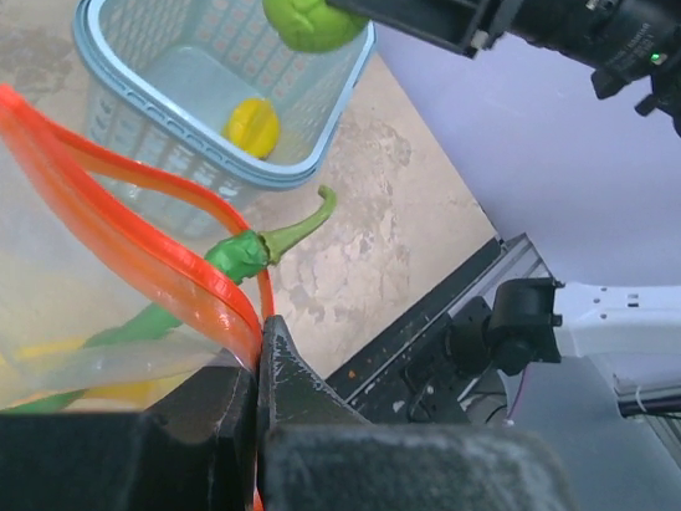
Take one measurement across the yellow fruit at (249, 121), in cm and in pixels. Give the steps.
True size ≈ 5.6 cm
Opposite edges: (233, 111), (278, 138)
Size in pixels = √((278 − 233)² + (138 − 111)²) = 52 px
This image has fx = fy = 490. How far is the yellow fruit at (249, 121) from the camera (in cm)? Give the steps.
Distance = focal length × true size / size in pixels = 490 × 5.6 / 52 = 52.8 cm
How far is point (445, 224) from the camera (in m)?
0.71
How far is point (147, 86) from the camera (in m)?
0.31
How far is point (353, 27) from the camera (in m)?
0.28
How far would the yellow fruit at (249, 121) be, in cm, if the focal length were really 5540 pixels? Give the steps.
Distance = focal length × true size / size in pixels = 5540 × 5.6 / 52 = 596.6 cm
